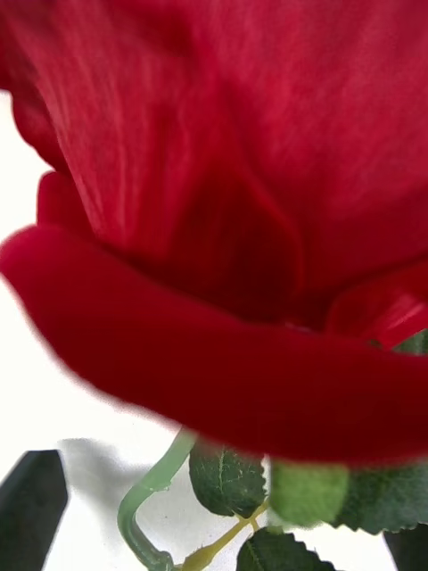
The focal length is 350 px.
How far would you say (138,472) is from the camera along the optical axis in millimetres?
110

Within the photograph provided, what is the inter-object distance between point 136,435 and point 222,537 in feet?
0.159

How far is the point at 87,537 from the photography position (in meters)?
0.121

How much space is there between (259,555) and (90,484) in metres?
0.059

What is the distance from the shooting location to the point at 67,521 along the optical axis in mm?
119

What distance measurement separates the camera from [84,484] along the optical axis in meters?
0.113

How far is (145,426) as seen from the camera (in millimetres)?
105

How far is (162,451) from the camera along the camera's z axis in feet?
0.352

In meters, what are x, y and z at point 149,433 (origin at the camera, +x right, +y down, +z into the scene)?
(-0.018, 0.044, 0.105)

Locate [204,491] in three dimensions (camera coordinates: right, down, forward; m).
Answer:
(-0.001, 0.055, 0.094)

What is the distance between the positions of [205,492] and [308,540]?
53 millimetres

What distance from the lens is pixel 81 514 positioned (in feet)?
0.386

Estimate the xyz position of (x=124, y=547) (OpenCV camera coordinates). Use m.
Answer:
(-0.030, 0.092, 0.122)

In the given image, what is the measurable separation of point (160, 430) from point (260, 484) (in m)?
0.035

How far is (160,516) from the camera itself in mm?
117

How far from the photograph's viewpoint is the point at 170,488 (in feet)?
0.368
